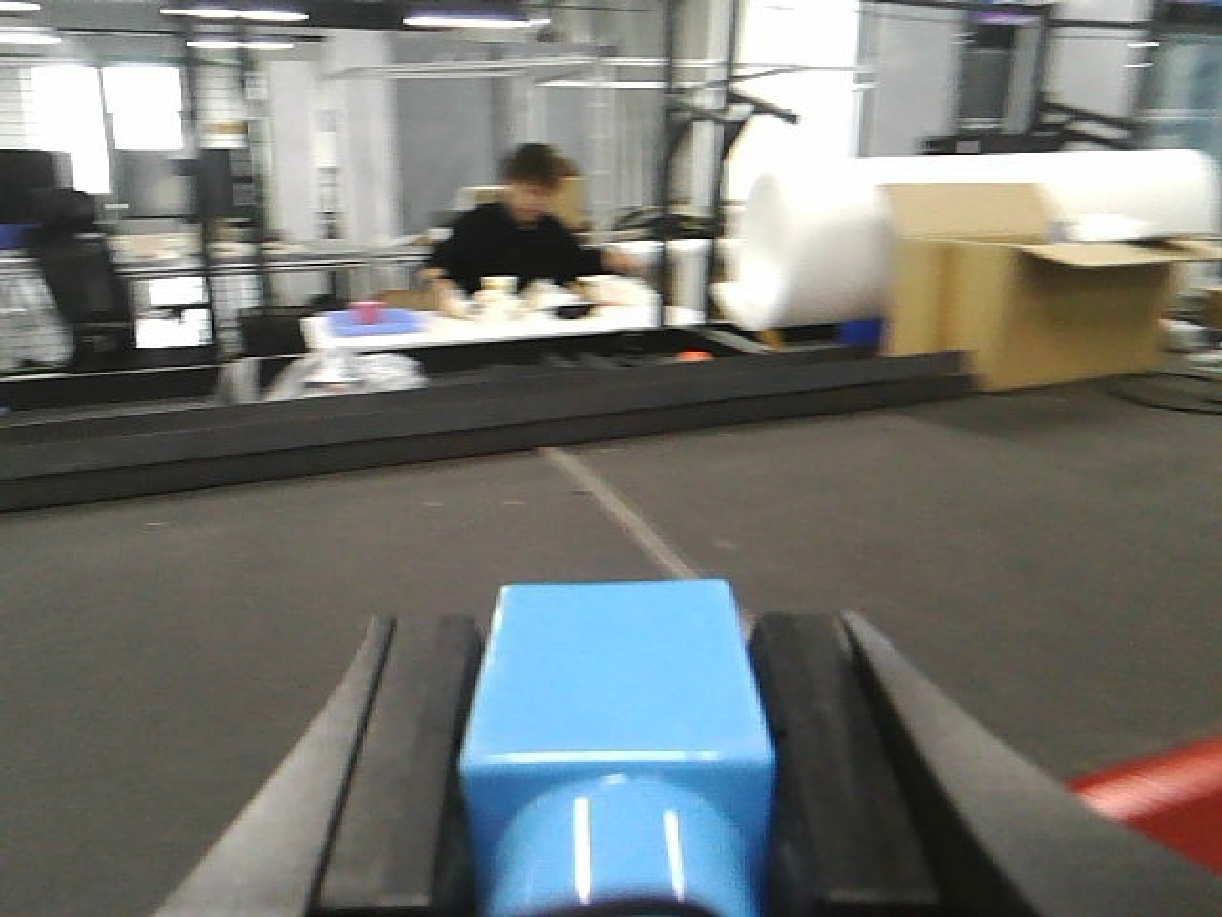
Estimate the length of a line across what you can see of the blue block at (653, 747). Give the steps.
True span ~ 2.8 cm
Edge pixels: (463, 747), (774, 747)
Span in pixels = 774 - 463 = 311 px
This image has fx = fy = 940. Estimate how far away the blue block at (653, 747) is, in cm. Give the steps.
Depth = focal length * true span / span in pixels = 940 * 2.8 / 311 = 8.5 cm
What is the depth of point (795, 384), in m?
1.45
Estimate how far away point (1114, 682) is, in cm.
74.5
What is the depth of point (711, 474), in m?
1.19
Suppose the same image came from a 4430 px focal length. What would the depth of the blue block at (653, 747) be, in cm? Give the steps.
Depth = focal length * true span / span in pixels = 4430 * 2.8 / 311 = 39.9 cm
